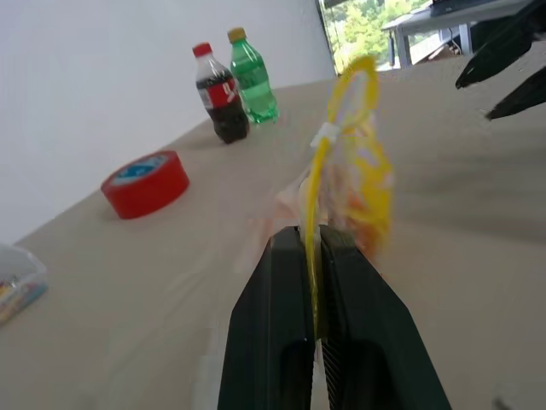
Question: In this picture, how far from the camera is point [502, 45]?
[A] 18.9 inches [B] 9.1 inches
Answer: B

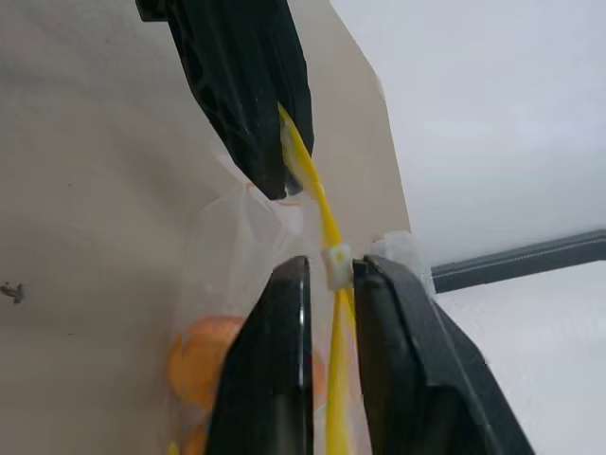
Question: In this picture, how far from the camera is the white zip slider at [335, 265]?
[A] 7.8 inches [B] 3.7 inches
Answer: B

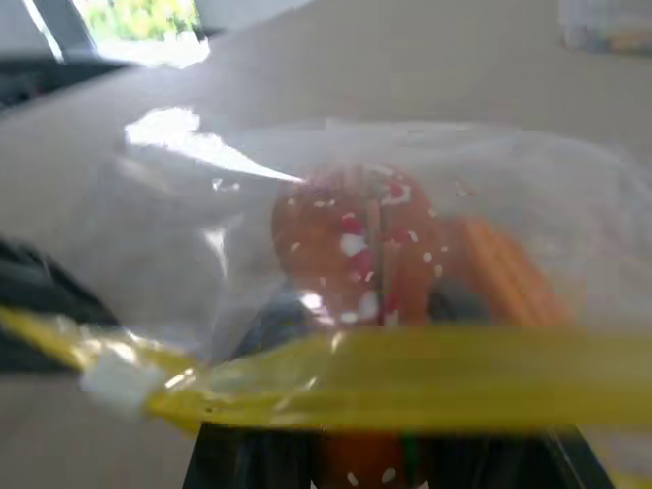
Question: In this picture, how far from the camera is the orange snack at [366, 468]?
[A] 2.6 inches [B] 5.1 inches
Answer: A

